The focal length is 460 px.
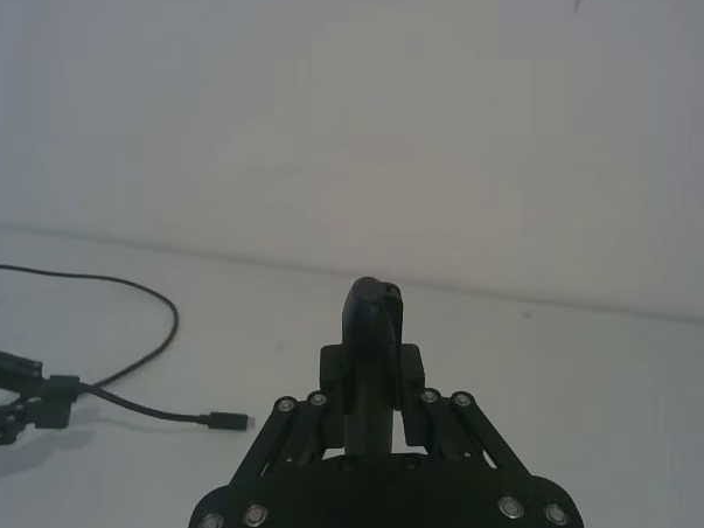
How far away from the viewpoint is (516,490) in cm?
10.4

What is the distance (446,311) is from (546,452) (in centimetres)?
18.1

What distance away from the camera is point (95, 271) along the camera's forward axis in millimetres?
540

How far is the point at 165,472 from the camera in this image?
1.040 ft

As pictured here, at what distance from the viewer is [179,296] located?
497mm

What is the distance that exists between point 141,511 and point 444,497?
27.0cm

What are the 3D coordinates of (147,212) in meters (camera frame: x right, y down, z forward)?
(-0.272, -0.069, 0.608)

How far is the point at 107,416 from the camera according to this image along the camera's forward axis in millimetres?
355

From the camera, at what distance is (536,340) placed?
46.2 centimetres

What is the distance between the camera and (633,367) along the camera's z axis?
0.43 m

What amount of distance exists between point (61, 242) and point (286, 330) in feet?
1.22

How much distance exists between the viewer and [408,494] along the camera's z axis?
10.3cm

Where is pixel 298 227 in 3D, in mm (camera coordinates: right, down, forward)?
(-68, -47, 584)

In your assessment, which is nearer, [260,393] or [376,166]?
[260,393]

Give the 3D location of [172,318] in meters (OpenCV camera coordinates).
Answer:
(-0.182, 0.055, 0.463)

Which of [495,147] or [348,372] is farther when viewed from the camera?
[495,147]

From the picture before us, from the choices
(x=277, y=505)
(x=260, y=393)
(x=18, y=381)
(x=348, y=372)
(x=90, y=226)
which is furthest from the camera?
(x=90, y=226)

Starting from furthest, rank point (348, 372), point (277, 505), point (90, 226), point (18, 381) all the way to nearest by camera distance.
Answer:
1. point (90, 226)
2. point (18, 381)
3. point (348, 372)
4. point (277, 505)

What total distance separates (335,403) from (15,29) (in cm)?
61.0

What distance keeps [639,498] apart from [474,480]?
0.975 ft

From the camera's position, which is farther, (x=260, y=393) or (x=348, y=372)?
(x=260, y=393)

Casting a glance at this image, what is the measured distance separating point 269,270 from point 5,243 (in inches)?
14.50

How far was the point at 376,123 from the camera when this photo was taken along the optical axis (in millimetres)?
506
